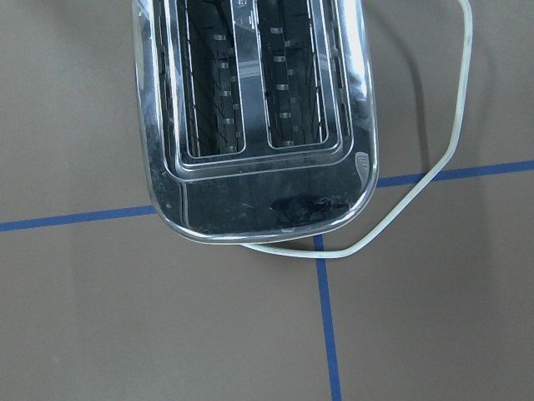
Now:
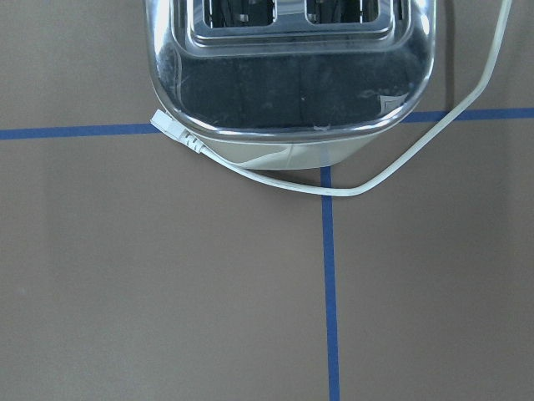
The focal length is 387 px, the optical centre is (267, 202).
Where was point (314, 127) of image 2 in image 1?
[282, 230]
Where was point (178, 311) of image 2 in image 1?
[193, 372]
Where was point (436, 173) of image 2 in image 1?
[419, 230]
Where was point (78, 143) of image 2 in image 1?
[100, 226]
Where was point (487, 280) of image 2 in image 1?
[478, 328]
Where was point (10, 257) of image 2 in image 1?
[45, 331]
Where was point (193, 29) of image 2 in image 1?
[180, 159]
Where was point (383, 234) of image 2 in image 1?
[375, 290]
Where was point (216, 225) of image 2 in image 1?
[223, 291]
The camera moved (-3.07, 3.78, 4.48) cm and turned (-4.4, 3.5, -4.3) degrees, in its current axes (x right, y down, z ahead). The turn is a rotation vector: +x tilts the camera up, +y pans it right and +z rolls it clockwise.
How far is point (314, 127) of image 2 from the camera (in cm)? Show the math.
Match in image 1: (282, 230)
Lens distortion: small
Without the rotation = (282, 230) rotated by (4.4, -3.5, 4.3) degrees = (257, 200)
Disparity in y = 200 − 127 = 73 px
Pixels from centre = 200 − 202 = -2 px
Depth = (focal length × move down − pixels from centre × move ahead) / disparity = (387 × 3.78 − (-2) × 4.48) / 73 = (1462.86 − (-8.96)) / 73 = 1471.82 / 73 = 20.2 cm
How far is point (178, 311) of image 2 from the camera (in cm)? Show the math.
Match in image 1: (193, 372)
Lens distortion: small
Without the rotation = (193, 372) rotated by (4.4, -3.5, 4.3) degrees = (159, 333)
Disparity in y = 333 − 311 = 22 px
Pixels from centre = 333 − 202 = 131 px
Depth = (focal length × move down − pixels from centre × move ahead) / disparity = (387 × 3.78 − 131 × 4.48) / 22 = (1462.86 − 586.88) / 22 = 875.98 / 22 = 39.8 cm
